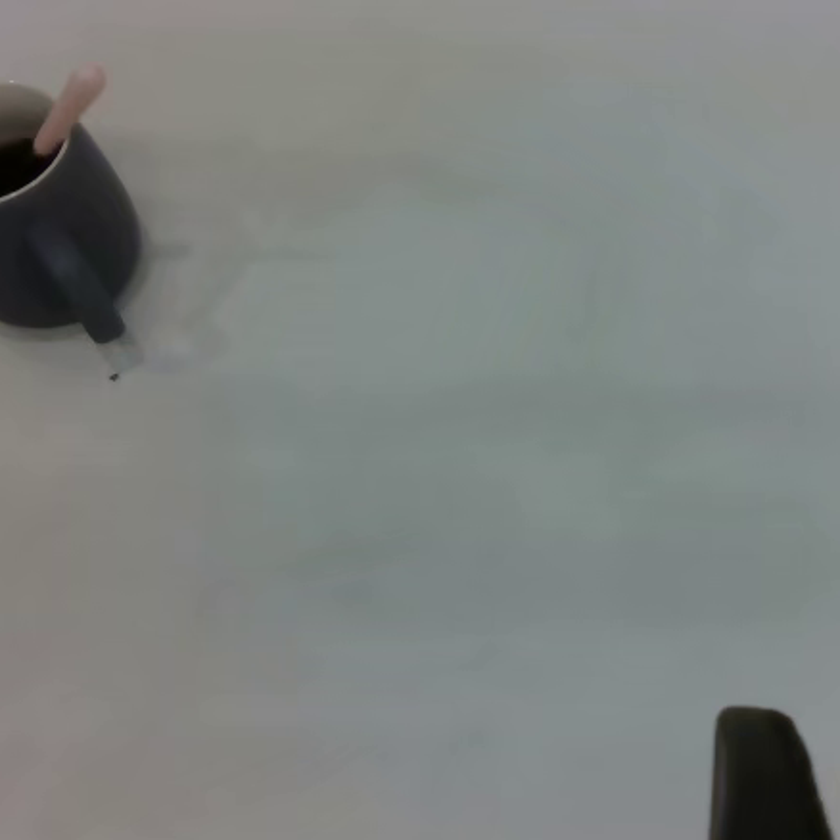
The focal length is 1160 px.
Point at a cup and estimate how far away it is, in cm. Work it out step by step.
Pixel: (41, 254)
Opposite edges: (35, 91), (35, 326)
Apparent span = 326 - 91 = 235 px
Actual span ≈ 10.4 cm
Depth = focal length · actual span / apparent span = 1160 · 10.4 / 235 = 51.3 cm
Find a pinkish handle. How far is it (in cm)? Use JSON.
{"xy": [68, 114], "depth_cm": 50.4}
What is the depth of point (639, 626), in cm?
48.6
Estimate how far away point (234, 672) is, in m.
0.477
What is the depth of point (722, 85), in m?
0.626
